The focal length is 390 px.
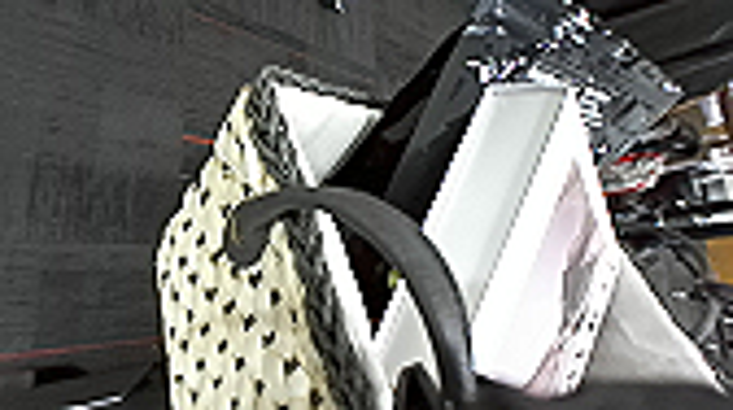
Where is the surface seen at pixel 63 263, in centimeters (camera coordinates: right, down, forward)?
(-54.8, 8.8, 71.4)

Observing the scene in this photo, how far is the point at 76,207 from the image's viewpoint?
74.4 cm

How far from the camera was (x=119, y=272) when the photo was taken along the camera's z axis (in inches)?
30.35

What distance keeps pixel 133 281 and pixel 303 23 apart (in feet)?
2.914

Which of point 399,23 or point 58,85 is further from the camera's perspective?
point 399,23

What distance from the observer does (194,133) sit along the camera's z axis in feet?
3.043

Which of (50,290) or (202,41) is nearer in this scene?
(50,290)

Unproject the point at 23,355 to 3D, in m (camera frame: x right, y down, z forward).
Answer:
(-0.569, 0.236, 0.655)

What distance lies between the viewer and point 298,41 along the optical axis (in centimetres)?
118.4

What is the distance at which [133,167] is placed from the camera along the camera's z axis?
82.3 centimetres

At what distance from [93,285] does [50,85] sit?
0.399 meters

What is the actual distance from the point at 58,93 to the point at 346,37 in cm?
87.3

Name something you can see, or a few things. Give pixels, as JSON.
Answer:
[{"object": "white box", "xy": [525, 228]}, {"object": "basket", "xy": [233, 316]}, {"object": "dark loop handle", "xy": [359, 233]}]

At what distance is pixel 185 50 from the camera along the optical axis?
0.948 m

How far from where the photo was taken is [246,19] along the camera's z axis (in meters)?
1.076

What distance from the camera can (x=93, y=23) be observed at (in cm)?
82.4

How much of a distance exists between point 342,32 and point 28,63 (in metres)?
0.880

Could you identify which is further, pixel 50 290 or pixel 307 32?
pixel 307 32
